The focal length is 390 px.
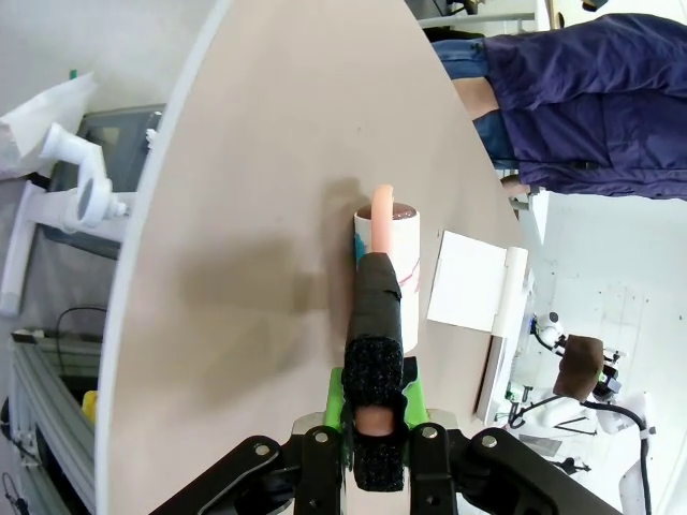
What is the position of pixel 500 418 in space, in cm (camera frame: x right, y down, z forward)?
(86.7, 85.7, 191.3)

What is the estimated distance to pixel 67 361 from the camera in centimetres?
71.9

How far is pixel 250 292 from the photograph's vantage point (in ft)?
0.667

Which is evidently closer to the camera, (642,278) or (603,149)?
(603,149)

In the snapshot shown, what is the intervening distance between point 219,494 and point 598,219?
411.8 centimetres

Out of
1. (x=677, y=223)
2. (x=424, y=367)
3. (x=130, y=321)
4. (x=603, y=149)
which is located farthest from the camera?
(x=677, y=223)

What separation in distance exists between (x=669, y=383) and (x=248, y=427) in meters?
3.984

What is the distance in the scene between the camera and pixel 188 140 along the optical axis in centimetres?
15.6

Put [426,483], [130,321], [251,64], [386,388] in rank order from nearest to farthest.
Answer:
[426,483] → [386,388] → [130,321] → [251,64]

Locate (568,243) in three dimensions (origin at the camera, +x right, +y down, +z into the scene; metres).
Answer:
(2.233, -0.203, 3.428)

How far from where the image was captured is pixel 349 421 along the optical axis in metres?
0.115

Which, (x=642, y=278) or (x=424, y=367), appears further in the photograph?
(x=642, y=278)

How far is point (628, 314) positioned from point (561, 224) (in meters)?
1.136

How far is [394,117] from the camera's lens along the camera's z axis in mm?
304

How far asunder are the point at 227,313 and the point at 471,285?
316mm

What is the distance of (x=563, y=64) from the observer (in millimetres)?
506

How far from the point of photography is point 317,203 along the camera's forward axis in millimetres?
240

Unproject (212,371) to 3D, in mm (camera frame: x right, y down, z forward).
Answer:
(-67, 55, 187)

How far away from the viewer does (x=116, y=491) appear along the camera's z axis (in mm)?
140

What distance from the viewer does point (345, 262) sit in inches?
10.81

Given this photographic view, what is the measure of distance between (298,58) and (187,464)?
0.233 m

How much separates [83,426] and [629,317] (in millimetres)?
3943

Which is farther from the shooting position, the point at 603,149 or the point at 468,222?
the point at 603,149
